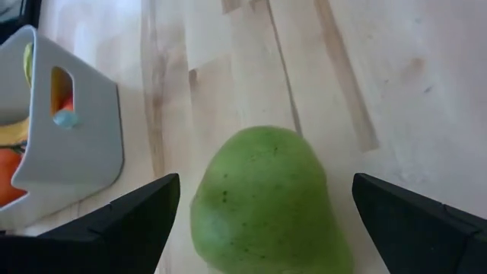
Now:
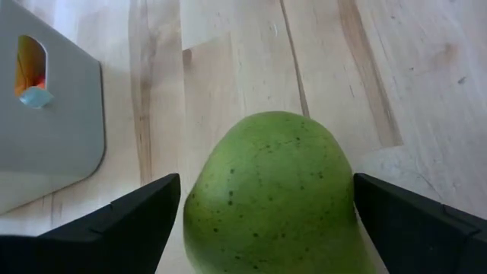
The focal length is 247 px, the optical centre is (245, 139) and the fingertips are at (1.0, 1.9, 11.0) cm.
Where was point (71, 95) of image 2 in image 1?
[93, 114]
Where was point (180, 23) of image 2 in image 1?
[186, 47]
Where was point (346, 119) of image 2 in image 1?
[332, 126]
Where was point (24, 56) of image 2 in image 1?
[54, 82]
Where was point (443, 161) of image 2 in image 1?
[414, 161]
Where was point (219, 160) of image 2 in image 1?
[215, 167]
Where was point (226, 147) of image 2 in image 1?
[221, 157]
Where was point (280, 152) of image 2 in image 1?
[261, 160]
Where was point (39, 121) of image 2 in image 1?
[69, 139]
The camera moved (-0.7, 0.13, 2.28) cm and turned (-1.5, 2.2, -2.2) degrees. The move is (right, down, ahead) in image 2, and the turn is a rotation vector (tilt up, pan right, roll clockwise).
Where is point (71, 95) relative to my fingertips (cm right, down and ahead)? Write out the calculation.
Same point in image 1: (93, 114)
Lens distortion: small
With the camera's turn undone = (93, 114) rotated by (1.5, -2.2, 2.2) degrees = (80, 101)
Parallax in x = 80 - 71 = 9 px, too small to triangulate
Depth by eye ≈ 19.4 cm
Right of the camera ≈ -13.9 cm
Down from the camera ≈ -3.5 cm
Offset = (right, down, depth) - fingertips = (-13.9, -3.5, 19.4) - (1.0, 1.9, 11.0) = (-14.9, -5.4, 8.4) cm
If I closed now, would that point be between the fingertips? no
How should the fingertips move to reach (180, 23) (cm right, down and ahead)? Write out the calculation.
Same point in image 1: (186, 47)
Lens distortion: small
With the camera's turn undone = (186, 47) rotated by (1.5, -2.2, 2.2) degrees = (179, 36)
Parallax in y = 36 - 23 = 13 px
Pixels from centre = 36 - 139 = -103 px
Depth = (focal length * move down - pixels from centre * move ahead) / parallax = (247 * 0.13 - (-103) * 2.28) / 13 = (32.11 - (-234.84)) / 13 = 266.95 / 13 = 20.5 cm
Right of the camera = (x - centre x) * depth / focal length = (180 - 245) * 20.5 / 247 = -5.4 cm
Down from the camera = (y - centre y) * depth / focal length = (23 - 139) * 20.5 / 247 = -9.6 cm
Offset = (right, down, depth) - fingertips = (-5.4, -9.6, 20.5) - (1.0, 1.9, 11.0) = (-6.4, -11.5, 9.5) cm
If I closed now, would that point be between the fingertips? no
